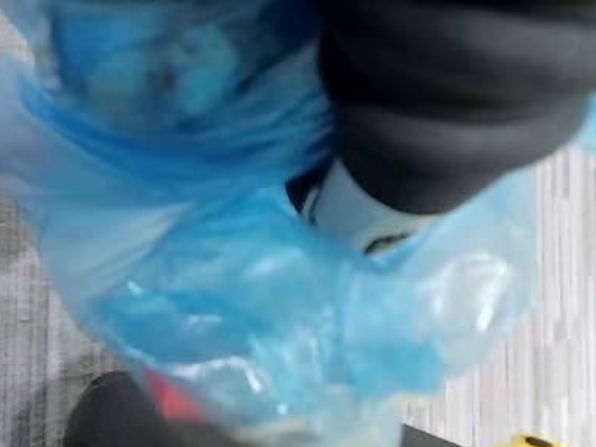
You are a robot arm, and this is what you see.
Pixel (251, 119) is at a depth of 85 mm.
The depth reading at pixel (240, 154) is 85 mm.
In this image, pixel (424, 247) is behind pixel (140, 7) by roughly 33 mm.
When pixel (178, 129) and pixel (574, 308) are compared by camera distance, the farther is pixel (574, 308).
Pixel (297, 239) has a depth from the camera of 91 mm.
